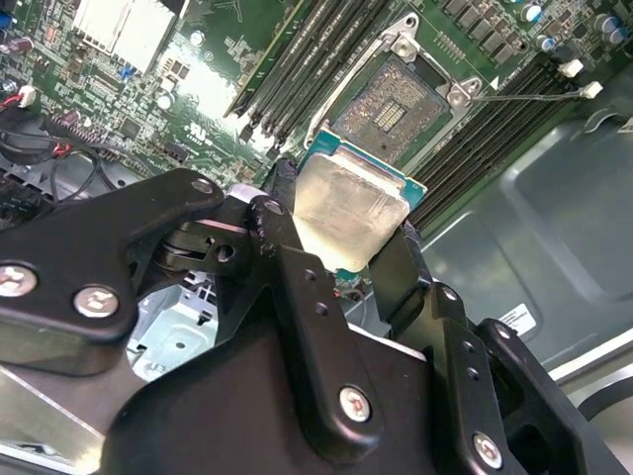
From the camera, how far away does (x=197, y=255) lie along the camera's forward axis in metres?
0.104

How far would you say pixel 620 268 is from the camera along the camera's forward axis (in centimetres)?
17.9

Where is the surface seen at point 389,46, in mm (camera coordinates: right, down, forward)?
(44, -111, 228)

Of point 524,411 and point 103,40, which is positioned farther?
point 103,40

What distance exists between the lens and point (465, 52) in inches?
9.10

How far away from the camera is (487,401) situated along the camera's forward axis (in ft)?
0.259

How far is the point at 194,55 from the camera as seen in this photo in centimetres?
23.6

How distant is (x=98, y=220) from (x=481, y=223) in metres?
0.250

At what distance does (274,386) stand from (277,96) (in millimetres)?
213

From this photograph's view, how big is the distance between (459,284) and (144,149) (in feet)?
0.761

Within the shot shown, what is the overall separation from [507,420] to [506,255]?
0.159 m

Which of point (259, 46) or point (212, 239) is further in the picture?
point (259, 46)

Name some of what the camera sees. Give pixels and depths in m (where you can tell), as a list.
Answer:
- cpu [348,203]: 0.141 m
- thin wire locking lever [528,96]

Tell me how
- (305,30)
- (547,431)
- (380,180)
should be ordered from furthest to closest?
(305,30)
(380,180)
(547,431)

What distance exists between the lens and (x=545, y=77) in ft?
0.768

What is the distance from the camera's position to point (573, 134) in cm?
24.8

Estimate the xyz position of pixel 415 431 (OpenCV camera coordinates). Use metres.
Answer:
(0.019, 0.036, 0.072)

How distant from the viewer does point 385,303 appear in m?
0.136
